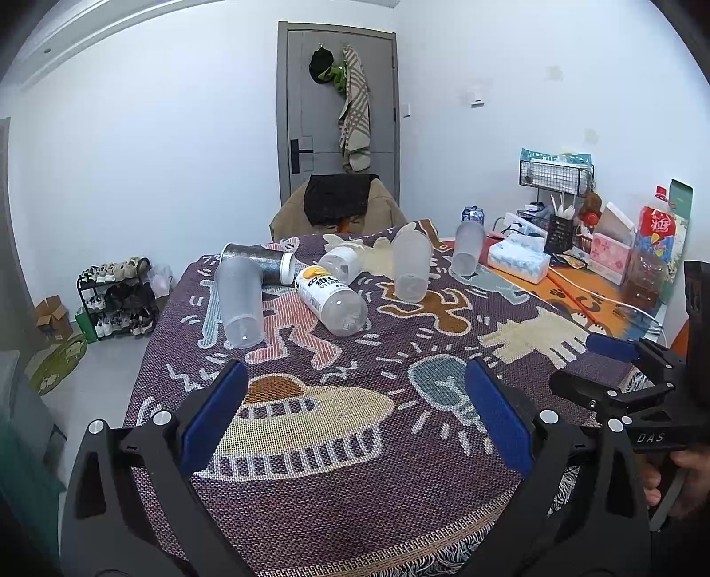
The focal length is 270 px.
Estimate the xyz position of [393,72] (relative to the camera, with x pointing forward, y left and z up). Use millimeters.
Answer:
(1596, -297, 1612)

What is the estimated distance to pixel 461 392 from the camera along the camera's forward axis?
0.883 feet

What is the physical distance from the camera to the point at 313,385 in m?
0.283

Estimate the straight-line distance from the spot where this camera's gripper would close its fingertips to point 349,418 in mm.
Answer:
150

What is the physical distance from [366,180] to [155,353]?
1040mm

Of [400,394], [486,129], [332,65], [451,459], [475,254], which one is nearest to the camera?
[451,459]

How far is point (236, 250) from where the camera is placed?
1.571 ft

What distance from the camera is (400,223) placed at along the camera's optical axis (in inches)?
42.06

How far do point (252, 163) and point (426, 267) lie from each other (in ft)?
5.157

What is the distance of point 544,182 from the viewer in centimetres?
71.9

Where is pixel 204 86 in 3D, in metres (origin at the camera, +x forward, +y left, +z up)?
(1.227, 0.984, 1.293)

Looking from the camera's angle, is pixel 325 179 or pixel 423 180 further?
pixel 423 180

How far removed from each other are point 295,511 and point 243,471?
2.33 inches

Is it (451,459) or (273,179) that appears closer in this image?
(451,459)

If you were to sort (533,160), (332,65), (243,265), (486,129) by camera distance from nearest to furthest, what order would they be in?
1. (243,265)
2. (533,160)
3. (486,129)
4. (332,65)

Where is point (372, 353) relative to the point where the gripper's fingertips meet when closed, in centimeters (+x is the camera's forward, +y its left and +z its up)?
(20.5, -2.2, -5.2)

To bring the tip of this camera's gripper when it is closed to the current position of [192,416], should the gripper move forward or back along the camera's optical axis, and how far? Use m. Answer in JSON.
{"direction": "back", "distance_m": 0.061}

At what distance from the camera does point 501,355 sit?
0.316 meters

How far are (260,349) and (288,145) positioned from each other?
1.659m

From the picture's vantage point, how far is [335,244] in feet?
2.221

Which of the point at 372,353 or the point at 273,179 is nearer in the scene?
the point at 372,353

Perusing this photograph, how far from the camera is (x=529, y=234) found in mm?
758

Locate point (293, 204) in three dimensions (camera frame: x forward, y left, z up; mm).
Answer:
(1165, 271, 358)

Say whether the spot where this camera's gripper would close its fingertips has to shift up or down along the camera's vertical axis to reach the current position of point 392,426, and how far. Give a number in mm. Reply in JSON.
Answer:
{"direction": "down", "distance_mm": 101}

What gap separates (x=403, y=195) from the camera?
1968 millimetres

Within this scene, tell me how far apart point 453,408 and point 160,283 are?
1913mm

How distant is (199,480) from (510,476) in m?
0.272
